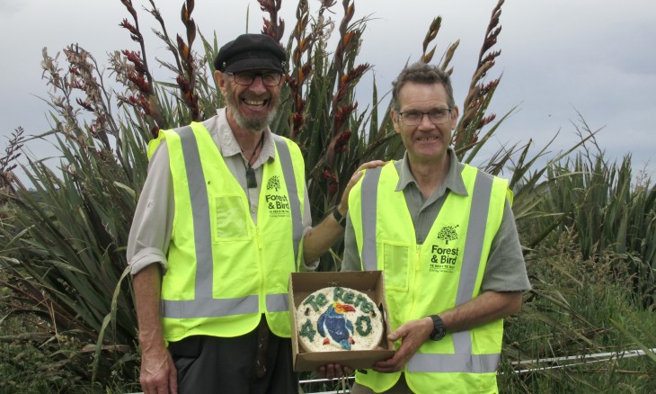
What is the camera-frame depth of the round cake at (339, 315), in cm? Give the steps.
Opposite edges: (295, 319), (384, 319)
True span parallel to the image plane ~ 32.0 cm
Apparent span = 384 - 295 = 89 px
Focal length ~ 730 px
Depth = focal length * true span / apparent span = 730 * 32.0 / 89 = 262.5 cm
